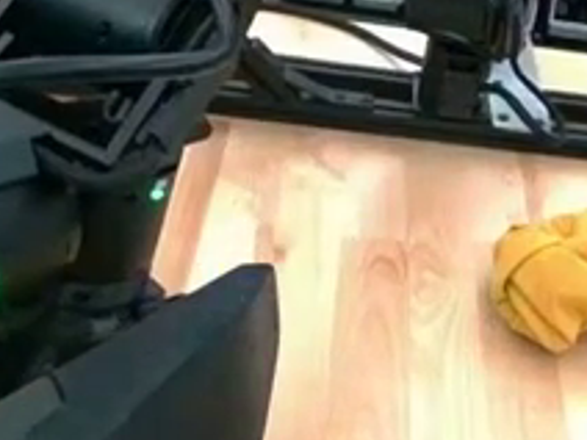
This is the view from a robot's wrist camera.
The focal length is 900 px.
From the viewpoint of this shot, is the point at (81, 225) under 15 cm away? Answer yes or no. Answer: No.
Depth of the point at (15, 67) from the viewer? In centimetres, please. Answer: ~31.4 cm.
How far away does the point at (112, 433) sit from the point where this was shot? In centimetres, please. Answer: ~7.0 cm.
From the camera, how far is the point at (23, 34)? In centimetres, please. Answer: ~33.6 cm.
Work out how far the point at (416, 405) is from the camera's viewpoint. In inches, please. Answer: ~20.6 in.
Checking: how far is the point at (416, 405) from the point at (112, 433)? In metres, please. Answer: ~0.471 m.
